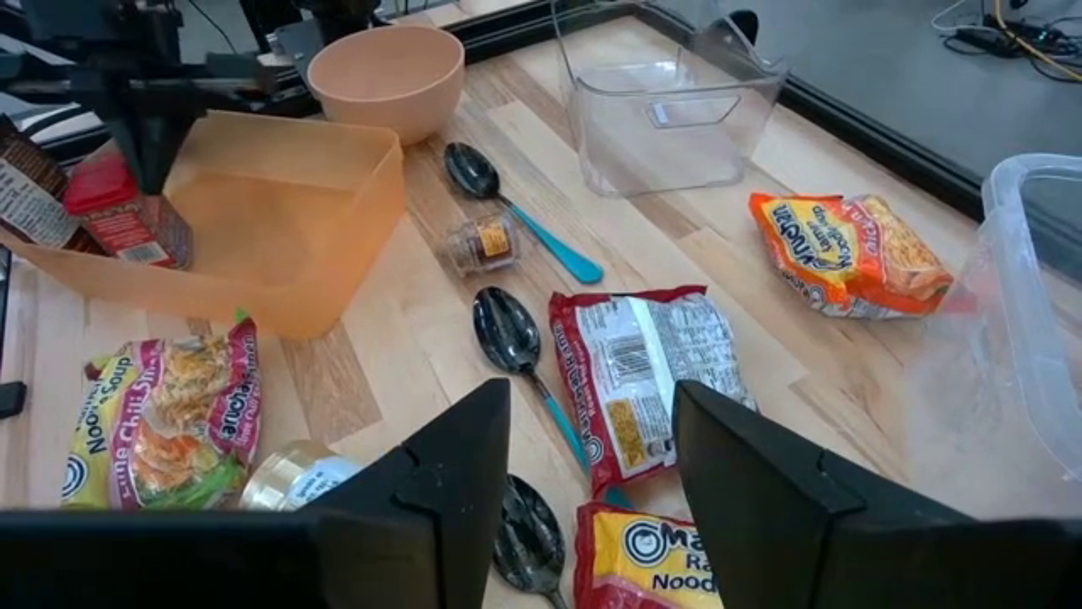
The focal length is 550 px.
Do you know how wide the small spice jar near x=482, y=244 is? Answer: Somewhere near 5.4 cm.
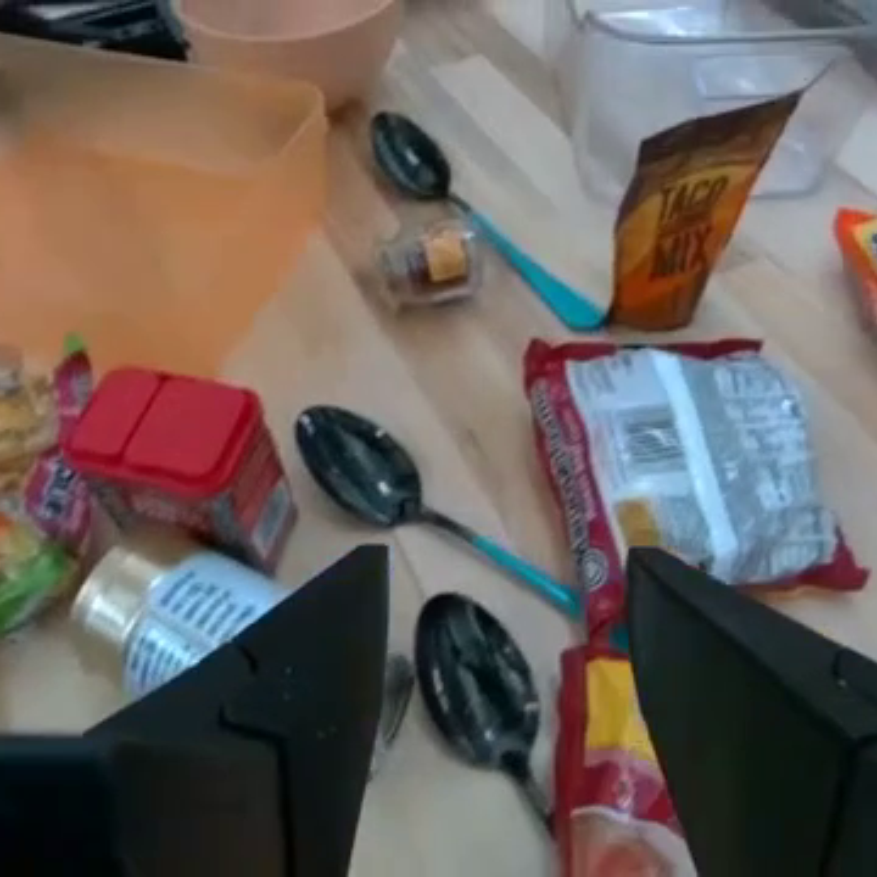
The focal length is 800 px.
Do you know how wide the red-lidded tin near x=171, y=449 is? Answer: Somewhere near 5.6 cm.
